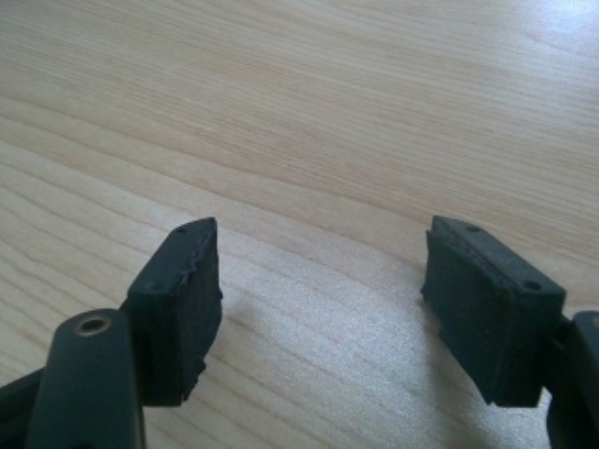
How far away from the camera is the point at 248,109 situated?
0.155 meters

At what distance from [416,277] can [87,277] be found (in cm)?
9.9

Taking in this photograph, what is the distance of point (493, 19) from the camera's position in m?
0.168

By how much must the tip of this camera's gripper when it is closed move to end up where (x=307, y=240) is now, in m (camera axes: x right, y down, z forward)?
(-0.003, -0.004, 0.010)

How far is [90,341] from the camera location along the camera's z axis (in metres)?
0.059

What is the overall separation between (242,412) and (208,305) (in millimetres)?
33

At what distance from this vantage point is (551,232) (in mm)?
115

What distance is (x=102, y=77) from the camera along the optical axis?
6.98 inches

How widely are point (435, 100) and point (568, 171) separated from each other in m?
0.049

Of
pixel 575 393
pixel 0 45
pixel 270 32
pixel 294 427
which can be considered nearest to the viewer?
pixel 575 393

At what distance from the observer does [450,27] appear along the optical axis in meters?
0.169

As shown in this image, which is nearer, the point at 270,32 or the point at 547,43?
the point at 547,43

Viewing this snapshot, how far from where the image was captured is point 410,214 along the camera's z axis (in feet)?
0.404

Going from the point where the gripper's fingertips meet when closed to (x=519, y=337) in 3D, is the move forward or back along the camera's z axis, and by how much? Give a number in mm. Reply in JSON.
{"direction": "back", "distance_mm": 46}

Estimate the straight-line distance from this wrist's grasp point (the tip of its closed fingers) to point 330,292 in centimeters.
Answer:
1.1

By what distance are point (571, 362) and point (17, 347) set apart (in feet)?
0.438

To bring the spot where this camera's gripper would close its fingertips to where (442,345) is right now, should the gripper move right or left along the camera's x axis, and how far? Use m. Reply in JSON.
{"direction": "right", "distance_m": 0.030}

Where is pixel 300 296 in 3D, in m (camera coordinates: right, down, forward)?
(0.000, 0.020, 0.113)

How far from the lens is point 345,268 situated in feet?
0.381

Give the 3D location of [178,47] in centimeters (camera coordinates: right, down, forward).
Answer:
(-5.5, -8.1, 18.3)

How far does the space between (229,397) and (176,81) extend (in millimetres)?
129

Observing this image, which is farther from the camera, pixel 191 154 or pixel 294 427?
pixel 191 154

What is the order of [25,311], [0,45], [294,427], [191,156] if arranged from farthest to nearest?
[0,45] > [191,156] > [25,311] > [294,427]

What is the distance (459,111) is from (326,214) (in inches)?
2.45

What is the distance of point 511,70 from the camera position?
0.496 feet

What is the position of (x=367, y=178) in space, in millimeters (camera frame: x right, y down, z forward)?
(22, -15, 132)

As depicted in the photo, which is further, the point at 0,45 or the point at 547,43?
the point at 0,45
